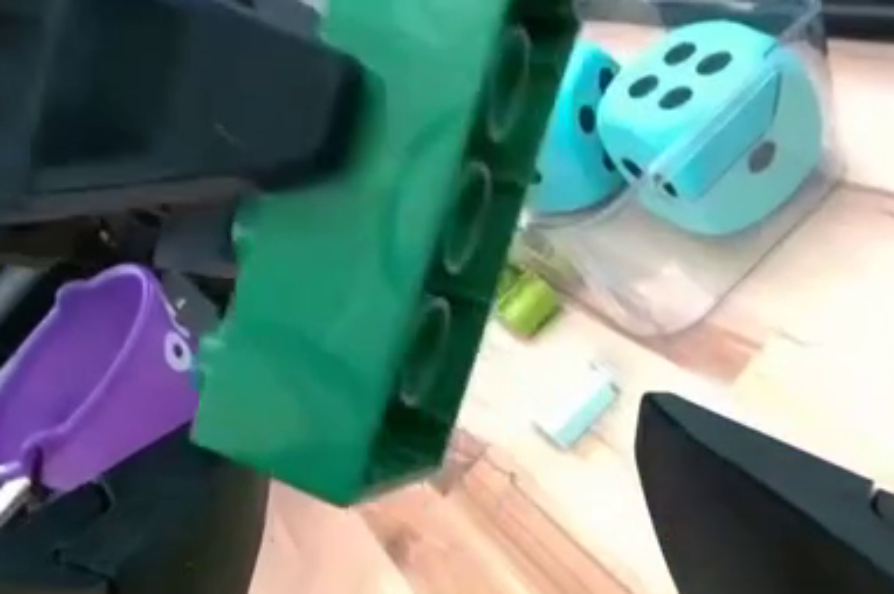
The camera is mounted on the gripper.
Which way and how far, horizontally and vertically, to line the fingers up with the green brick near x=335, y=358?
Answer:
1.5 centimetres left / 2.3 centimetres up
